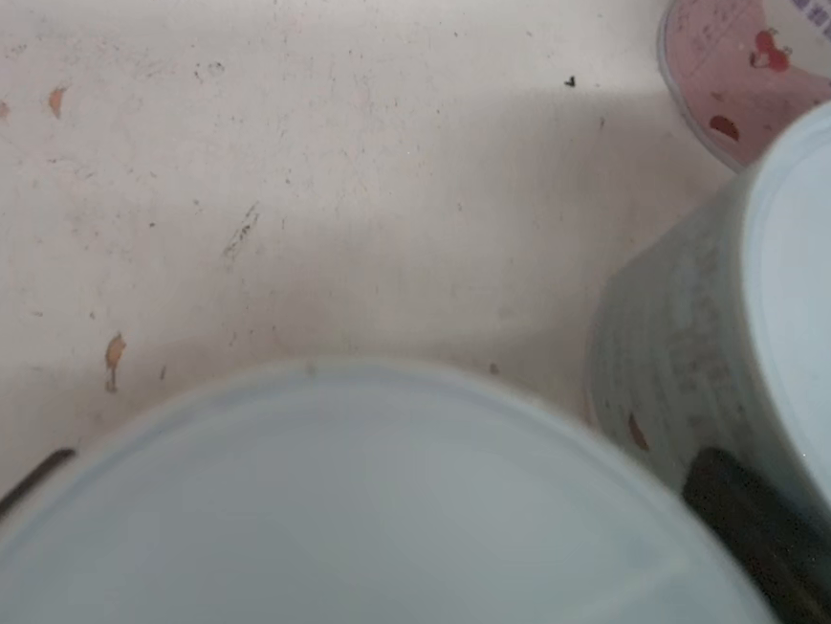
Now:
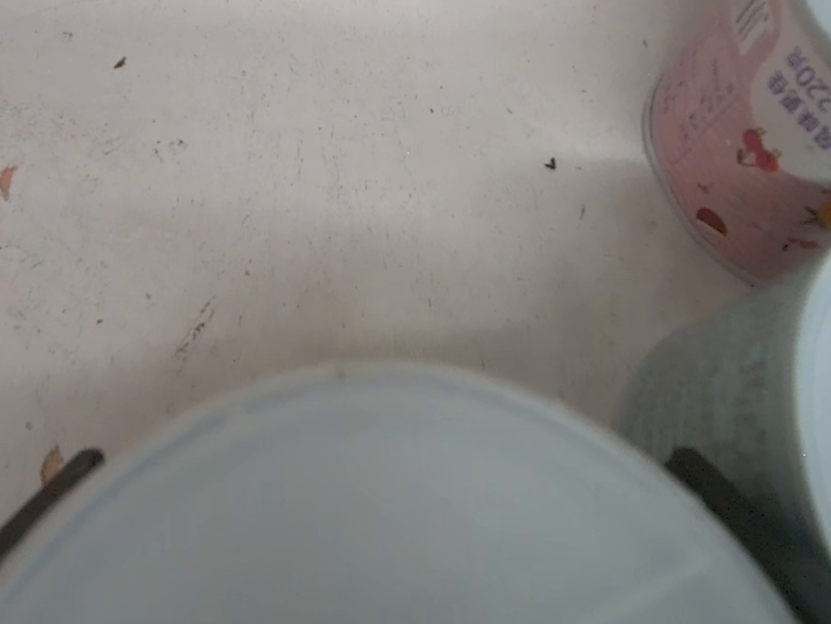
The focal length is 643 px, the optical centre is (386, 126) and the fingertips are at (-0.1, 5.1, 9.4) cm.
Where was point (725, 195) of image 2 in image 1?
[737, 100]
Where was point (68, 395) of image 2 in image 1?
[126, 289]
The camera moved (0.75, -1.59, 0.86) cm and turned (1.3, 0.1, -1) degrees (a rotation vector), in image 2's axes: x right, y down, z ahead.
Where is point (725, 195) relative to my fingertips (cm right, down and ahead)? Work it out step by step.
In image 1: (737, 100)
Lens distortion: small
Corrected for the turn = (737, 100) rotated by (-1.3, -0.1, 1) degrees = (736, 121)
Parallax in y = 121 - 195 = -74 px
Pixels from centre = 121 - 126 = -5 px
Depth = (focal length · move down - pixels from centre · move ahead) / parallax = (643 · (-1.59) - (-5) · 0.86) / (-74) = (-1022.37 - (-4.3)) / (-74) = -1018.07 / (-74) = 13.8 cm
Right of the camera = (x - centre x) · depth / focal length = (725 - 386) · 13.8 / 643 = 7.3 cm
Down from the camera = (y - centre y) · depth / focal length = (195 - 126) · 13.8 / 643 = 1.5 cm
Offset = (right, down, depth) - fingertips = (7.3, 1.5, 13.8) - (-0.1, 5.1, 9.4) = (7.4, -3.6, 4.4) cm
Between the fingers? no
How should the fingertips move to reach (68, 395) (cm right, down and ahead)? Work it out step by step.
In image 1: (126, 289)
Lens distortion: small
Corrected for the turn = (126, 289) rotated by (-1.3, -0.1, 1) degrees = (120, 300)
Parallax in y = 300 - 395 = -95 px
Pixels from centre = 300 - 126 = 174 px
Depth = (focal length · move down - pixels from centre · move ahead) / parallax = (643 · (-1.59) - 174 · 0.86) / (-95) = (-1022.37 - 149.64) / (-95) = -1172.01 / (-95) = 12.3 cm
Right of the camera ≈ -6.1 cm
Down from the camera ≈ 4.8 cm
Offset = (right, down, depth) - fingertips = (-6.1, 4.8, 12.3) - (-0.1, 5.1, 9.4) = (-6.0, -0.3, 2.9) cm
Between the fingers? no
